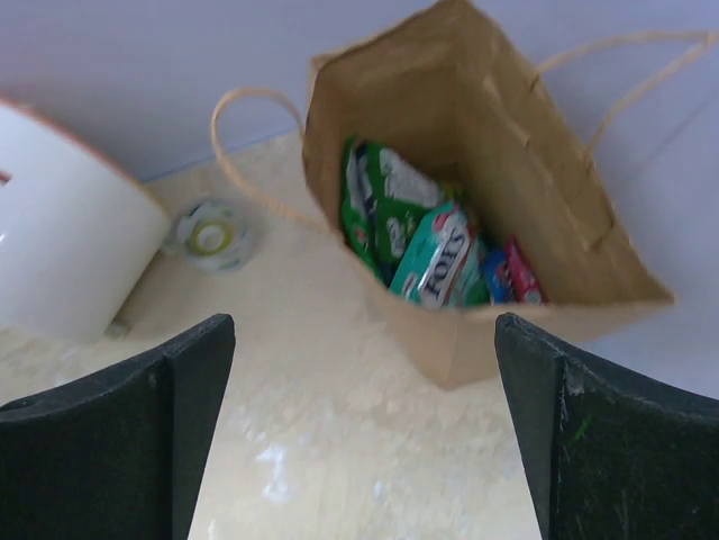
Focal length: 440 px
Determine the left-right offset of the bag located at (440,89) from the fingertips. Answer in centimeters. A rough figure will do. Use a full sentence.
In the left-right direction, the bag located at (440,89) is displaced from the claw by 7 cm right.
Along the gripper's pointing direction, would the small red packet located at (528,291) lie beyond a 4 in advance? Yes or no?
yes
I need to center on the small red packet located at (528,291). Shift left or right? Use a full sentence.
To center on the small red packet located at (528,291), the arm must translate right.
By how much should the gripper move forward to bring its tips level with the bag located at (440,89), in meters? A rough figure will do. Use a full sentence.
In the gripper's forward direction, the gap from the tips to the bag located at (440,89) measures 0.31 m.
